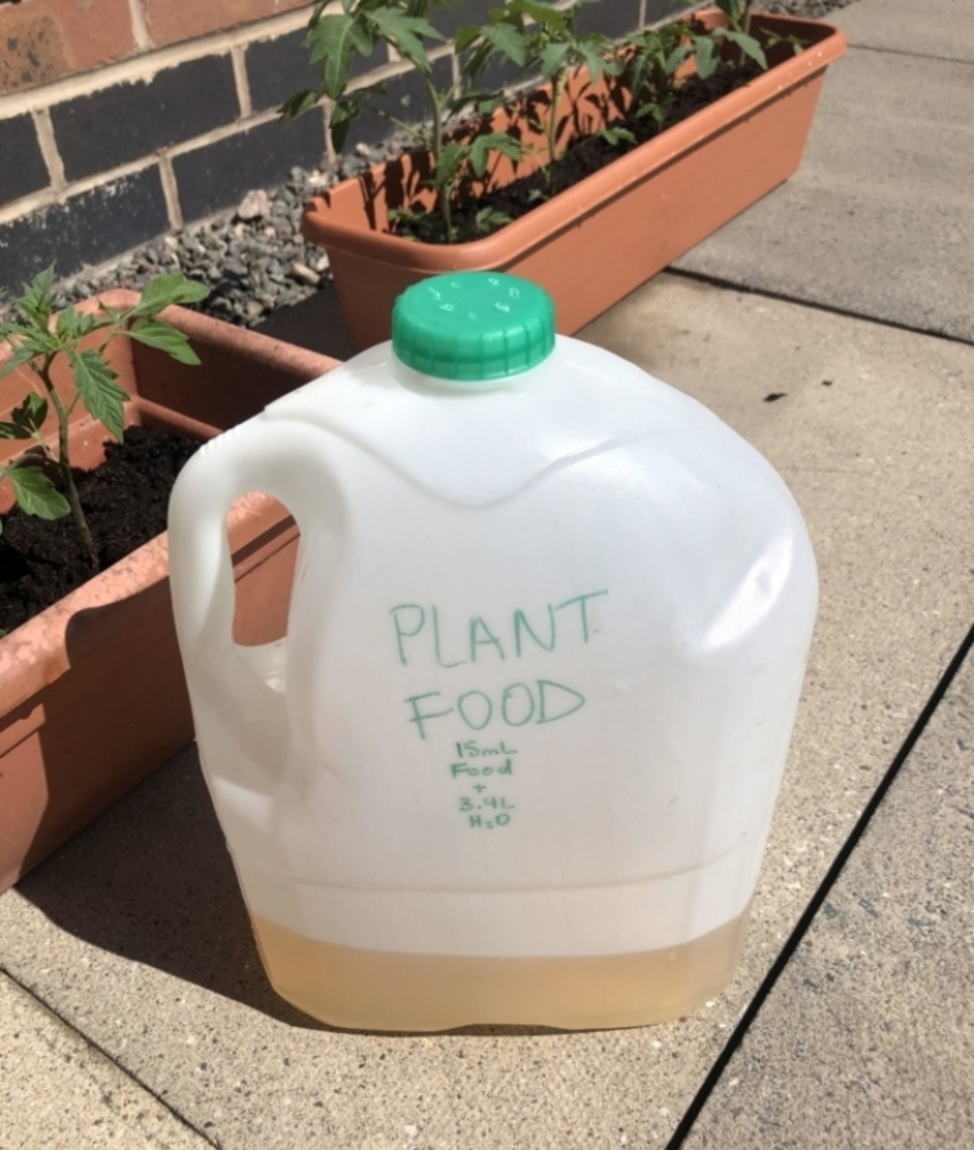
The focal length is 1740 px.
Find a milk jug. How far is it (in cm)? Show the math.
Pixel: (498, 675)
Edges: (486, 273), (510, 1022)
Apparent span = sqrt((510 - 486)^2 + (1022 - 273)^2) = 749 px
Physical span ≈ 23.1 cm
Depth = focal length * physical span / apparent span = 1740 * 23.1 / 749 = 53.7 cm
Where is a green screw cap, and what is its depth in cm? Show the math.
Pixel: (472, 325)
Edges: (392, 328), (554, 323)
Apparent span = sqrt((554 - 392)^2 + (328 - 323)^2) = 162 px
Physical span ≈ 4.8 cm
Depth = focal length * physical span / apparent span = 1740 * 4.8 / 162 = 51.6 cm
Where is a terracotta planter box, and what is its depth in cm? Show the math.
Pixel: (595, 207)
Edges: (336, 288), (811, 119)
Apparent span = sqrt((811 - 336)^2 + (288 - 119)^2) = 504 px
Physical span ≈ 27.7 cm
Depth = focal length * physical span / apparent span = 1740 * 27.7 / 504 = 95.6 cm
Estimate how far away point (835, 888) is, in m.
0.667
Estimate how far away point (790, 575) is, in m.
0.537
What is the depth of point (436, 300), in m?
0.529
